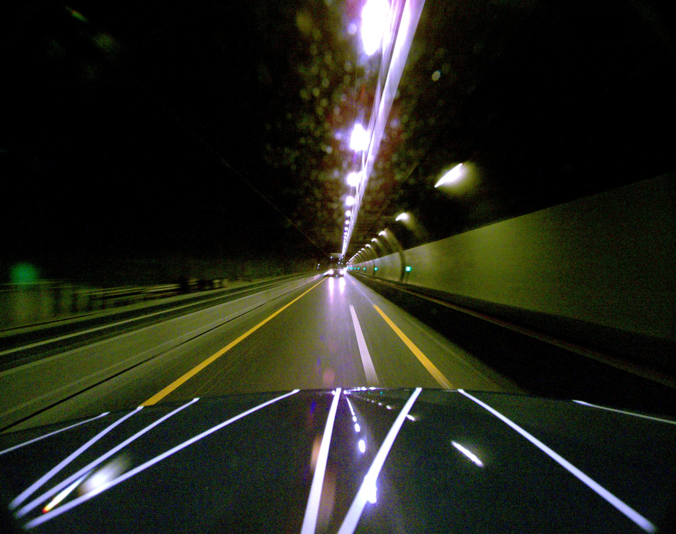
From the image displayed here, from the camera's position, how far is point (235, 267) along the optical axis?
24109 mm

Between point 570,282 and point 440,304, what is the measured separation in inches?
168

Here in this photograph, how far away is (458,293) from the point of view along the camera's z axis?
11885mm

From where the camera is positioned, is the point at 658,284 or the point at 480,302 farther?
the point at 480,302

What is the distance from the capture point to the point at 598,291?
5.54m

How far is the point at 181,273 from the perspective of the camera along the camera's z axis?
633 inches

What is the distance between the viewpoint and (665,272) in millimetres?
4401

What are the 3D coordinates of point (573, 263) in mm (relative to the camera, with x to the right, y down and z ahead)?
(6032, -163, 6112)

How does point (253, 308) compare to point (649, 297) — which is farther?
point (253, 308)

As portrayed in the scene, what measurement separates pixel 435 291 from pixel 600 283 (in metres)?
9.21

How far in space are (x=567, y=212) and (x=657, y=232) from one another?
5.79 feet

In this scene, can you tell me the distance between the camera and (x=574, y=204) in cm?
576

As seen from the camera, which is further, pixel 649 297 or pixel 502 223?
pixel 502 223

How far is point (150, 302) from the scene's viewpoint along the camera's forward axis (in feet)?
36.9

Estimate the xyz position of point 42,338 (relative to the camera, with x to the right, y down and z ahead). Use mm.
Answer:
(-7859, 1827, 6288)

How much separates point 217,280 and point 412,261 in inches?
630

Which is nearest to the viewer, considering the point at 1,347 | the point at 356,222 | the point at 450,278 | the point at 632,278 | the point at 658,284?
the point at 658,284

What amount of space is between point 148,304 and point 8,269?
4293mm

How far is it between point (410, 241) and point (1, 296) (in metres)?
19.6

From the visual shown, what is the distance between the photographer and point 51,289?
7518mm

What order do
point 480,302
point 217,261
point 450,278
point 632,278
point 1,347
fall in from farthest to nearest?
point 217,261 > point 450,278 > point 480,302 > point 1,347 > point 632,278

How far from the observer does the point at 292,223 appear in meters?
29.8

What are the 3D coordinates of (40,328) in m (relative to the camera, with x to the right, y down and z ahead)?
(-9.08, 1.78, 7.22)
